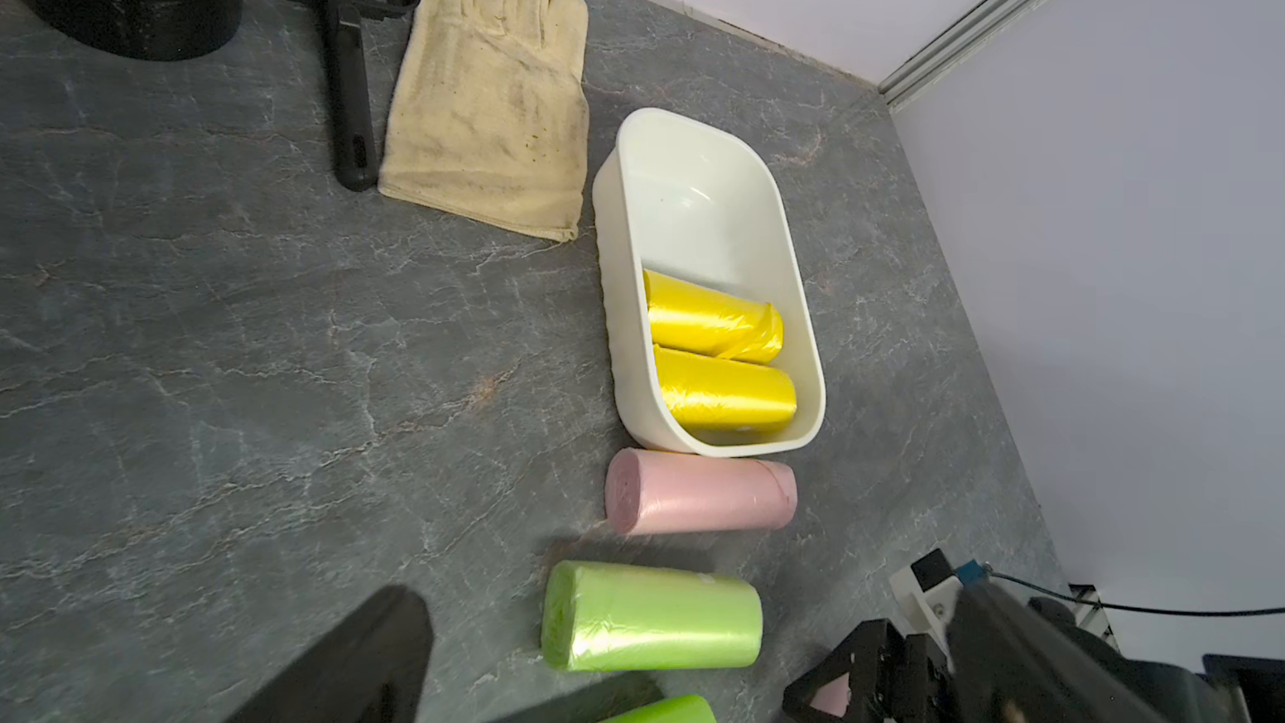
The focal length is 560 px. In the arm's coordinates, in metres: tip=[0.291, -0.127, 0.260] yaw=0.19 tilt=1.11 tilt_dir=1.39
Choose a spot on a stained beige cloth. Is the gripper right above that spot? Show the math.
Stained beige cloth: pixel (487, 131)
Going straight down, the gripper lands at: (373, 630)
Offset right in the image ≈ -0.002 m
Offset up in the image ≈ 0.291 m
Image right, in the arm's axes = (cos(yaw), sin(yaw)) = (cos(0.19), sin(0.19)) = (0.982, 0.189)
Image up, in the arm's axes = (-sin(yaw), cos(yaw)) = (-0.189, 0.982)
Move = offset right × image right + offset up × image up = -0.002 × (0.982, 0.189) + 0.291 × (-0.189, 0.982) = (-0.057, 0.285) m
Target = tip + move = (0.291, -0.127) + (-0.057, 0.285) = (0.234, 0.158) m
Length of the move = √((-0.057)² + 0.285²) = 0.291 m
Lined up (within 0.02 m)? 0.291 ≥ 0.02, so no
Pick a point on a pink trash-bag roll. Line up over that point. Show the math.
Pink trash-bag roll: pixel (669, 494)
Going straight down, the gripper lands at: (373, 630)
Offset right in the image ≈ 0.139 m
Offset up in the image ≈ 0.069 m
Image right, in the arm's axes = (cos(yaw), sin(yaw)) = (cos(0.19), sin(0.19)) = (0.982, 0.189)
Image up, in the arm's axes = (-sin(yaw), cos(yaw)) = (-0.189, 0.982)
Move = offset right × image right + offset up × image up = 0.139 × (0.982, 0.189) + 0.069 × (-0.189, 0.982) = (0.123, 0.094) m
Target = tip + move = (0.291, -0.127) + (0.123, 0.094) = (0.414, -0.033) m
Length of the move = √(0.123² + 0.094²) = 0.155 m
Already lined up (within 0.02 m)? 0.155 ≥ 0.02, so no
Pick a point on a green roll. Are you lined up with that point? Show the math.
Green roll: pixel (631, 618)
Going straight down, the gripper lands at: (373, 630)
Offset right in the image ≈ 0.117 m
Offset up in the image ≈ 0.007 m
Image right, in the arm's axes = (cos(yaw), sin(yaw)) = (cos(0.19), sin(0.19)) = (0.982, 0.189)
Image up, in the arm's axes = (-sin(yaw), cos(yaw)) = (-0.189, 0.982)
Move = offset right × image right + offset up × image up = 0.117 × (0.982, 0.189) + 0.007 × (-0.189, 0.982) = (0.114, 0.029) m
Target = tip + move = (0.291, -0.127) + (0.114, 0.029) = (0.405, -0.098) m
Length of the move = √(0.114² + 0.029²) = 0.118 m
Lined up (within 0.02 m)? 0.118 ≥ 0.02, so no
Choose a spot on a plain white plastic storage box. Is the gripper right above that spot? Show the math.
Plain white plastic storage box: pixel (691, 220)
Going straight down, the gripper lands at: (373, 630)
Offset right in the image ≈ 0.183 m
Offset up in the image ≈ 0.301 m
Image right, in the arm's axes = (cos(yaw), sin(yaw)) = (cos(0.19), sin(0.19)) = (0.982, 0.189)
Image up, in the arm's axes = (-sin(yaw), cos(yaw)) = (-0.189, 0.982)
Move = offset right × image right + offset up × image up = 0.183 × (0.982, 0.189) + 0.301 × (-0.189, 0.982) = (0.123, 0.330) m
Target = tip + move = (0.291, -0.127) + (0.123, 0.330) = (0.414, 0.203) m
Length of the move = √(0.123² + 0.330²) = 0.352 m
Lined up (within 0.02 m)? 0.352 ≥ 0.02, so no
